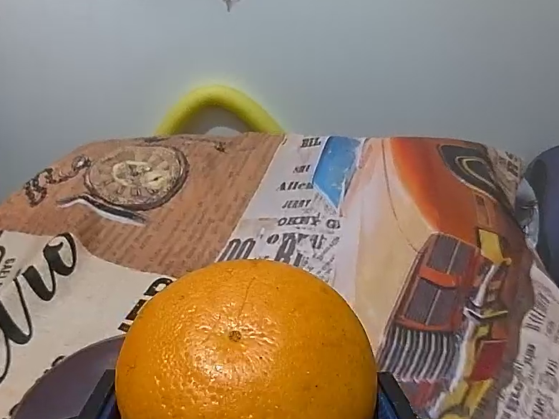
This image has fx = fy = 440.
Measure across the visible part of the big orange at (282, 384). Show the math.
True size ~ 5.9 cm
Edge pixels: (115, 384), (375, 384)
Size in the image = 375 - 115 = 260 px
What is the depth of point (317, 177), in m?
0.496
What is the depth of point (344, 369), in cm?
9.2
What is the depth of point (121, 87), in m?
1.244
